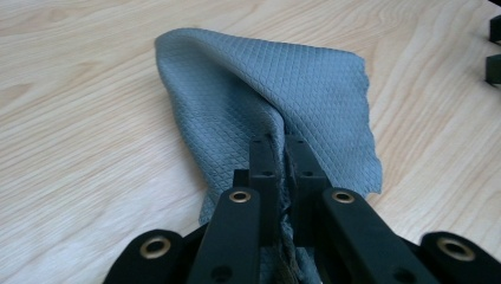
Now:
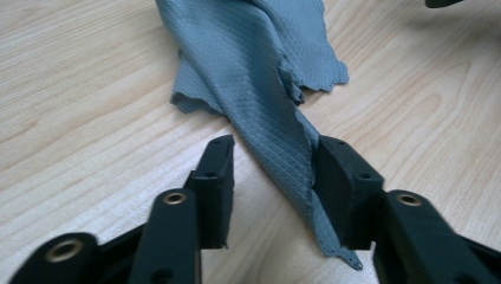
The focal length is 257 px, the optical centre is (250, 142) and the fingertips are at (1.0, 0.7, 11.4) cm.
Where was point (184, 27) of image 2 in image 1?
[274, 119]
